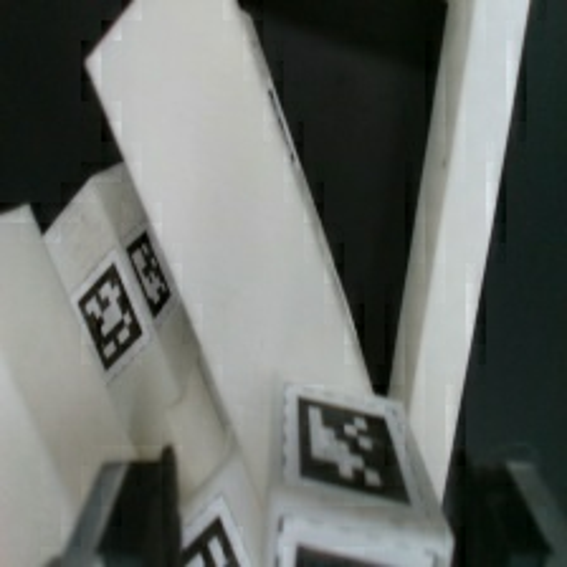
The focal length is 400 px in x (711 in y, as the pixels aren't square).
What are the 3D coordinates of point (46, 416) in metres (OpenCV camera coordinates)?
(-0.061, 0.020, 0.102)

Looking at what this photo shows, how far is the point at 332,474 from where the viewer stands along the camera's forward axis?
72mm

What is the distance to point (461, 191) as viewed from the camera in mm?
155

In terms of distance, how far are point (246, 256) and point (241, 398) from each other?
19mm

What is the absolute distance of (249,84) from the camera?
0.281 ft

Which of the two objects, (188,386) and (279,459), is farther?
(188,386)

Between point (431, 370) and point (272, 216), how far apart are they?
0.329 ft

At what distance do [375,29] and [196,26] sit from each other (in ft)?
0.376

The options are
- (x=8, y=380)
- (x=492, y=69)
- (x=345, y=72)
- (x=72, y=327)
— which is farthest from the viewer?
(x=345, y=72)

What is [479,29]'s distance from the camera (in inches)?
5.86

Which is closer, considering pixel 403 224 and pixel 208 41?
pixel 208 41

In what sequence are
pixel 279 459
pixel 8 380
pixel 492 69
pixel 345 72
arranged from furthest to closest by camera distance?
pixel 345 72
pixel 492 69
pixel 8 380
pixel 279 459

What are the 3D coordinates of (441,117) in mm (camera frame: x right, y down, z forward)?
(65, -38, 168)

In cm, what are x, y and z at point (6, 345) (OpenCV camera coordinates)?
(-6.9, 0.9, 9.8)

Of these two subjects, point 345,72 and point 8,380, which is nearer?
point 8,380

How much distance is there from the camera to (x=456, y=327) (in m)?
0.161

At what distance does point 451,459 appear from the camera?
0.669ft

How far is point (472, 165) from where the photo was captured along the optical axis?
0.505ft

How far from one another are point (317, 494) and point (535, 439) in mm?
182

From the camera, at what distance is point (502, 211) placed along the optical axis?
187mm

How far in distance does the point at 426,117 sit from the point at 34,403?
0.161 m

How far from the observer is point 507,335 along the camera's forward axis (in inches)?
7.67
